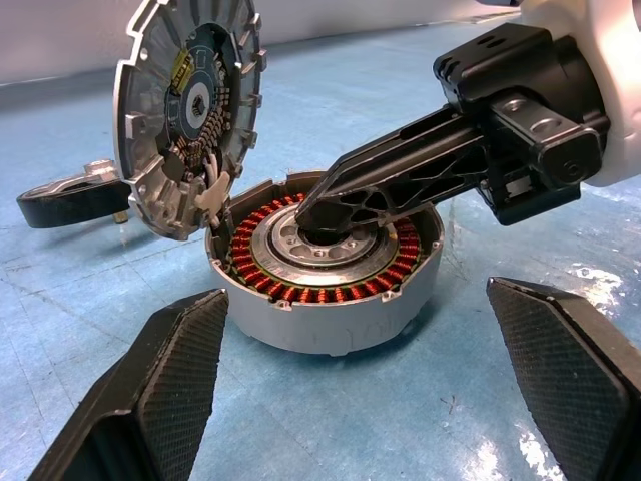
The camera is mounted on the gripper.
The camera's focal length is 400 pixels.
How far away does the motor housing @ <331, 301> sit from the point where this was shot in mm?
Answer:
Close to 138 millimetres.
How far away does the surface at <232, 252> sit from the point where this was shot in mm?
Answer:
Close to 159 millimetres.
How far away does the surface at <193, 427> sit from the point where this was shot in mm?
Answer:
Close to 79 millimetres.
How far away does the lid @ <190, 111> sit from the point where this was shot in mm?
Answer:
Close to 131 millimetres.
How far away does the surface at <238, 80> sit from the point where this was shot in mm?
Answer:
Close to 150 millimetres.
